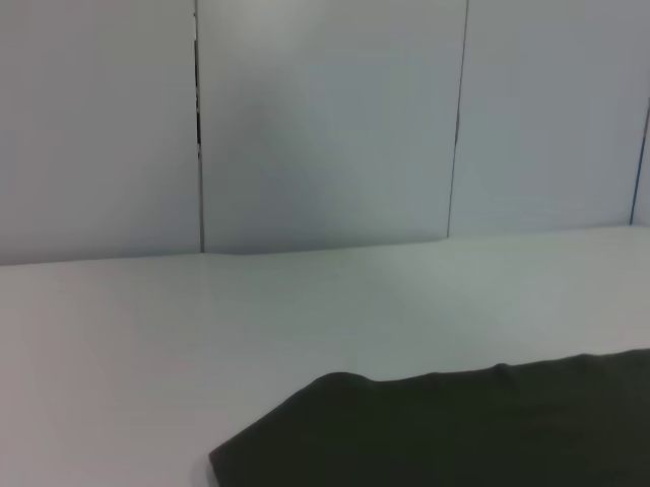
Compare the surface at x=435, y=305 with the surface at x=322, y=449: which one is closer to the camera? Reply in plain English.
Weighing the surface at x=435, y=305 against the surface at x=322, y=449 for camera distance, the nearer is the surface at x=322, y=449.
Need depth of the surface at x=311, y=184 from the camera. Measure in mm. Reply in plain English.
Relative to the camera, the surface at x=311, y=184 sits at a depth of 847 millimetres.
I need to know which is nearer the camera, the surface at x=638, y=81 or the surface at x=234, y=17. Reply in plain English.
Of the two, the surface at x=638, y=81 and the surface at x=234, y=17, the one nearest the camera is the surface at x=234, y=17.
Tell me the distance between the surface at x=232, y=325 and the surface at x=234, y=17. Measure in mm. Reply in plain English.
The surface at x=232, y=325 and the surface at x=234, y=17 are 386 millimetres apart.
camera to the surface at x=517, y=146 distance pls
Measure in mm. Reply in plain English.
The surface at x=517, y=146 is at a depth of 930 millimetres.
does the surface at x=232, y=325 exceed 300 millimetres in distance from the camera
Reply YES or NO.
YES
